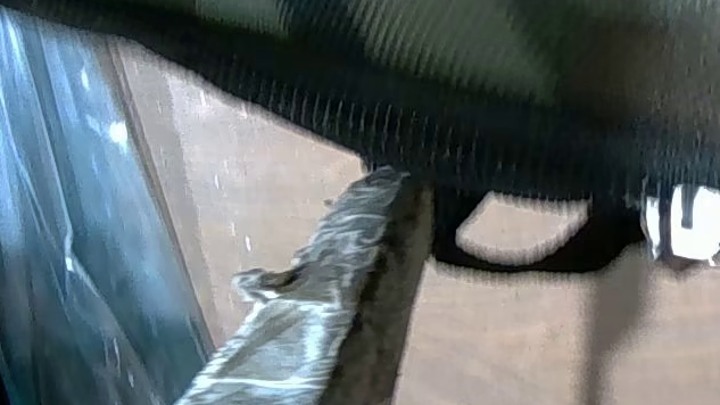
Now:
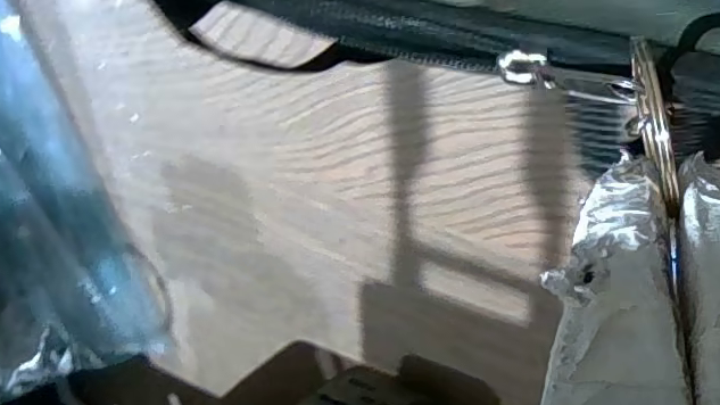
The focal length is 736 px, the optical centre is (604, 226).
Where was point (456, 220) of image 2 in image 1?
out of view
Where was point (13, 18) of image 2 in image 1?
[120, 125]
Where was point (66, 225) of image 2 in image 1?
[156, 363]
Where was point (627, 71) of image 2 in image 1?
moved
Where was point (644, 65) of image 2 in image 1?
moved
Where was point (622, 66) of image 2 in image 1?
moved
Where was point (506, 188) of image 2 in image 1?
out of view
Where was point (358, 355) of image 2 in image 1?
out of view
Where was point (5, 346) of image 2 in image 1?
out of view
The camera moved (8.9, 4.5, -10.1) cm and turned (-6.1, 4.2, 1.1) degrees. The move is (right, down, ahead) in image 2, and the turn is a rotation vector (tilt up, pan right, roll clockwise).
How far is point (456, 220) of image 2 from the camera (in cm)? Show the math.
Same point in image 1: out of view, so can't triangulate
Depth ~ 40.6 cm
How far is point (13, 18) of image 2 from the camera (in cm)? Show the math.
Same point in image 1: (120, 125)
Lens distortion: too large to triangulate
Depth ~ 49.9 cm
